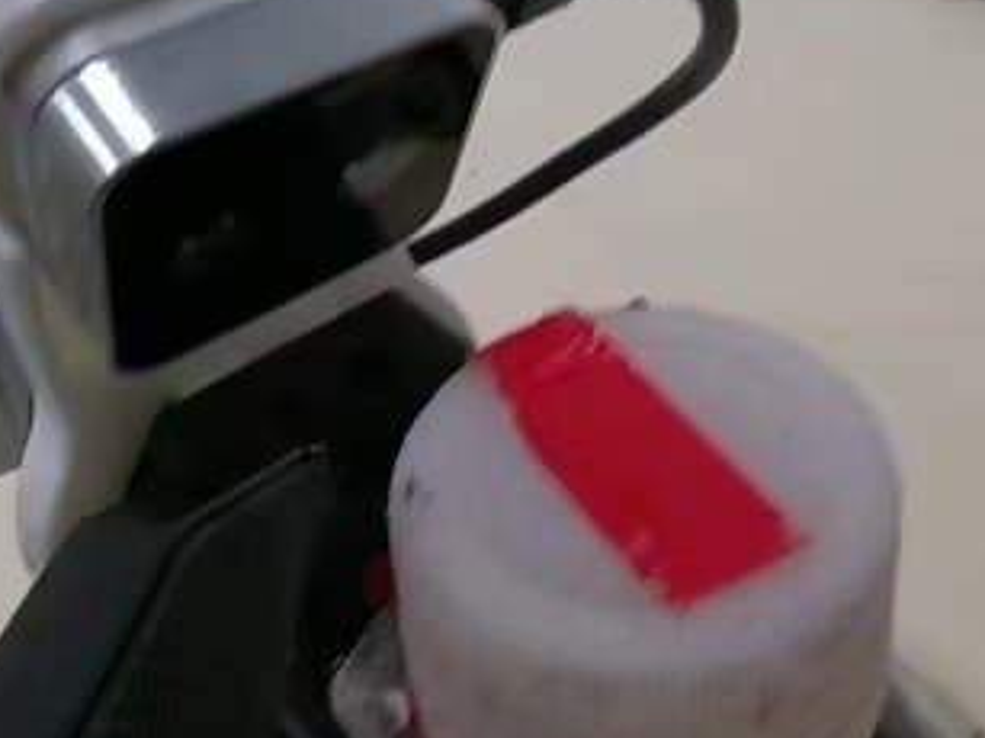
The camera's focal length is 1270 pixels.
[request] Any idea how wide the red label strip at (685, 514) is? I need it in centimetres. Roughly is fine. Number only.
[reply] 1
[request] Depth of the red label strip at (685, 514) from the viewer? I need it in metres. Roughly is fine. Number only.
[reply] 0.10
